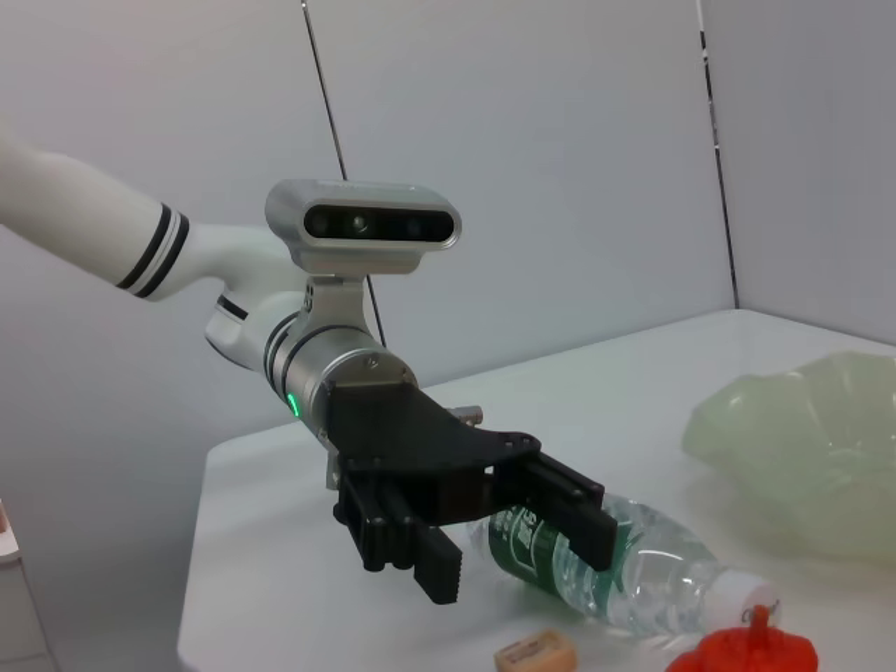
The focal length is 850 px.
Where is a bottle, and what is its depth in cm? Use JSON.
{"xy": [664, 587], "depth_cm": 38.2}
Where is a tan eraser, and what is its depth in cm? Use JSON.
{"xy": [555, 650], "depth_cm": 39.0}
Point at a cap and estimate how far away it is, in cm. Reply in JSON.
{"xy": [735, 591], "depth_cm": 35.7}
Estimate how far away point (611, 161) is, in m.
0.91
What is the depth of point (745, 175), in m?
0.89
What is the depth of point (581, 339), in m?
0.94
